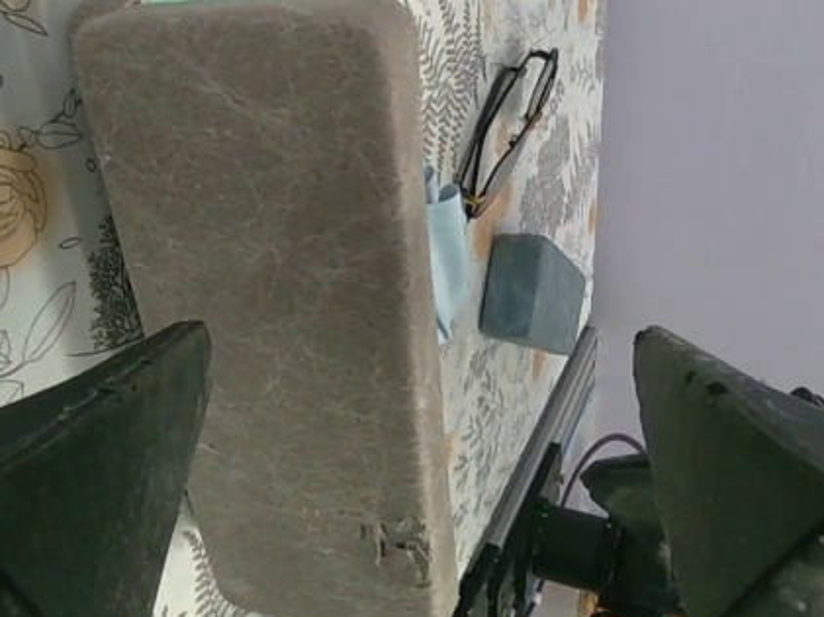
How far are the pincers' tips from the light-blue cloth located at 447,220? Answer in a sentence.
Measured at the fingertips, my distance to the light-blue cloth located at 447,220 is 209 mm.
